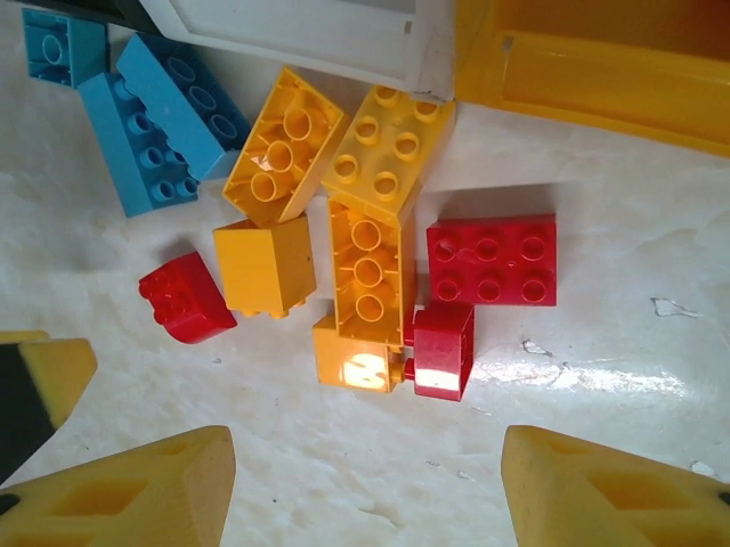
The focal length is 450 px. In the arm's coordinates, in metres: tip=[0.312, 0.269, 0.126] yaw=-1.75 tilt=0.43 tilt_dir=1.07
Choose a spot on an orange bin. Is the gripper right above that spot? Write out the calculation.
Orange bin: at (593, 51)
Spot straight below the gripper: (463, 298)
Offset right in the picture: about 0.034 m
Offset up in the picture: about 0.083 m
Picture right, in the arm's axes = (cos(yaw), sin(yaw)) = (cos(-1.75), sin(-1.75)) = (-0.178, -0.984)
Picture up, in the arm's axes = (-sin(yaw), cos(yaw)) = (0.984, -0.178)
Move = offset right * picture right + offset up * picture up = 0.034 * (-0.178, -0.984) + 0.083 * (0.984, -0.178) = (0.076, -0.048) m
New position = tip + move = (0.312, 0.269) + (0.076, -0.048) = (0.388, 0.221) m
Length of the move = sqrt(0.076^2 + (-0.048)^2) = 0.090 m
Lined up (within 0.02 m)? 0.090 >= 0.02, so no
